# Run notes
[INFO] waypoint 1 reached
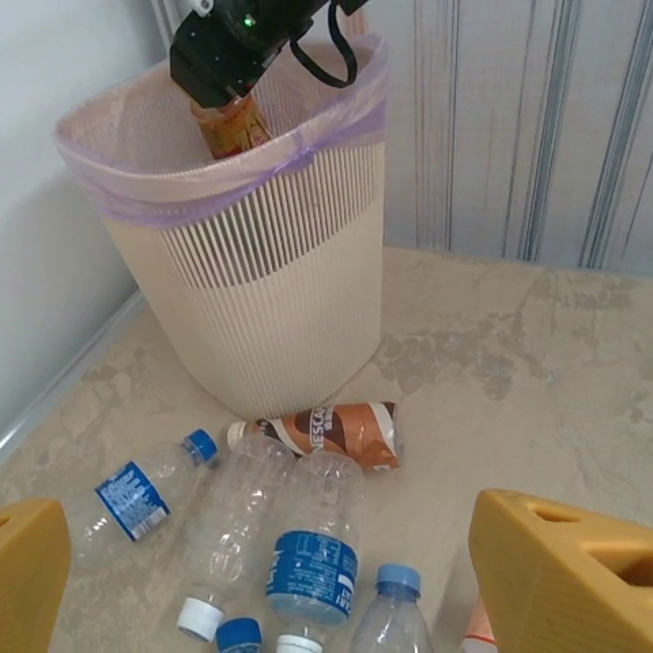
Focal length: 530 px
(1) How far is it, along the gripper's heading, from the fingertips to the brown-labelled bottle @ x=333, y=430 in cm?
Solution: 30.7 cm
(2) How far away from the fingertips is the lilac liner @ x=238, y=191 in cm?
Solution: 28.5 cm
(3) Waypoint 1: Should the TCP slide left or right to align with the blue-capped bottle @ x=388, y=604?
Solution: right
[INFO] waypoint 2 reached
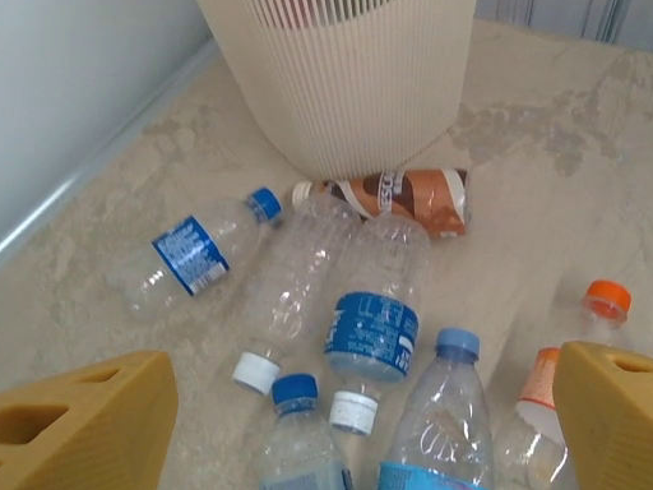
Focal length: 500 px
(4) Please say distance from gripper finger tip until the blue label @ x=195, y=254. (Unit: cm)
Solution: 35.5 cm
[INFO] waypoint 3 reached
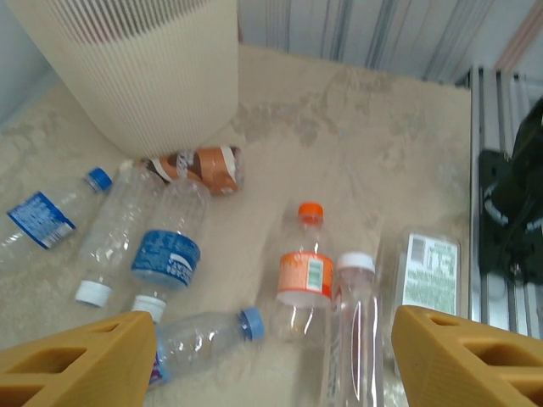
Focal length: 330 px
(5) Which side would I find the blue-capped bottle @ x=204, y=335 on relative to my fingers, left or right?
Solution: left
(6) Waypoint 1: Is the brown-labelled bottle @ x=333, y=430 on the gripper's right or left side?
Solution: right
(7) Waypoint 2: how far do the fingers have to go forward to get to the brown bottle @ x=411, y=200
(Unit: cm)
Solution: 30.2 cm
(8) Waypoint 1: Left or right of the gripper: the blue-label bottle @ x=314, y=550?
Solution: right
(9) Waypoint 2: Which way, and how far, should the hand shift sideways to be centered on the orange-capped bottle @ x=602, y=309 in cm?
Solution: right: 17.9 cm
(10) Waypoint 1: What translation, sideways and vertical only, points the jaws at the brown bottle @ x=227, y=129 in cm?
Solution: left: 3.1 cm / up: 2.2 cm
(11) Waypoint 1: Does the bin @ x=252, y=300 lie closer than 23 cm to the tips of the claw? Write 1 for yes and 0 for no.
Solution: 0
